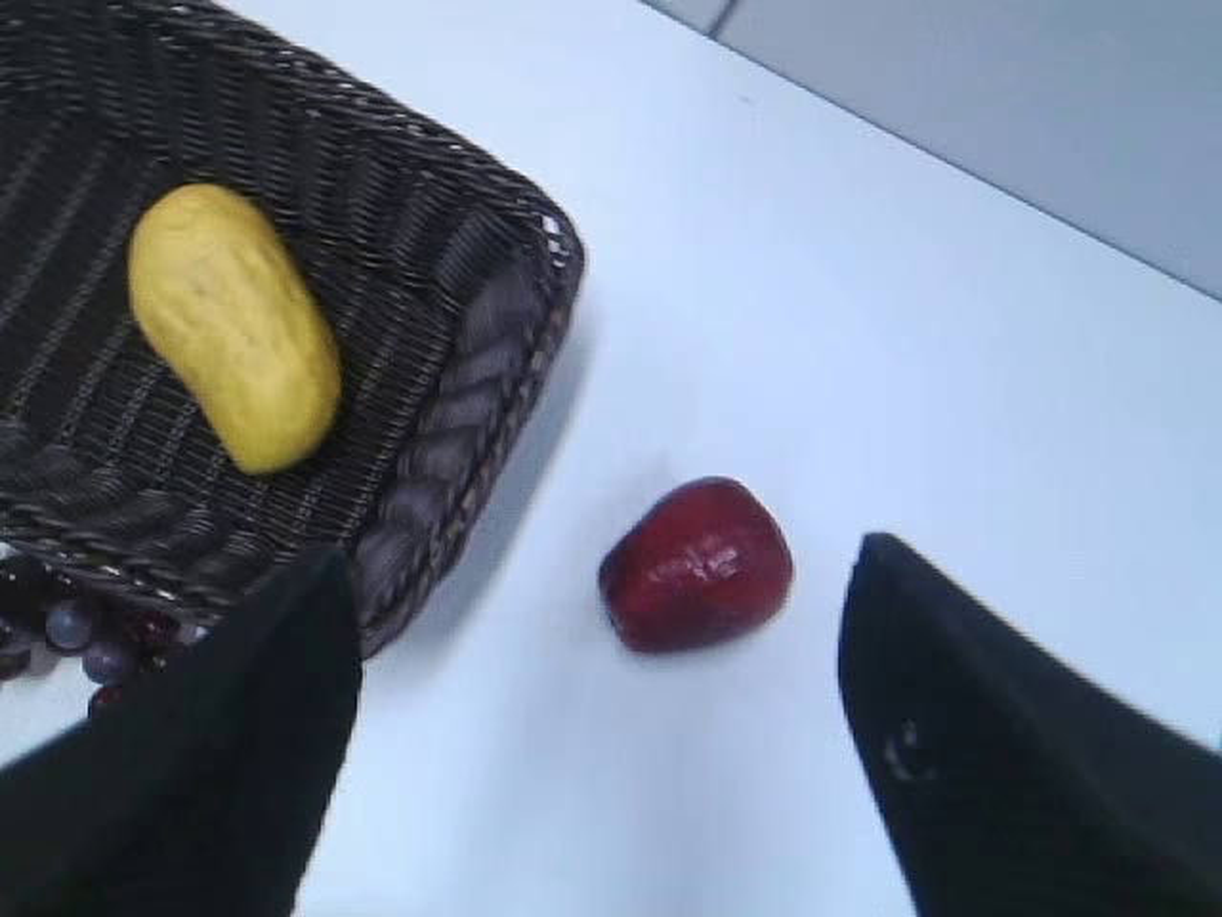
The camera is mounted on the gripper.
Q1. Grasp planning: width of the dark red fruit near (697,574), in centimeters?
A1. About 7.7 cm.

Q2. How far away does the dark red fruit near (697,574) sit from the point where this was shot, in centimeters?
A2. About 38.0 cm.

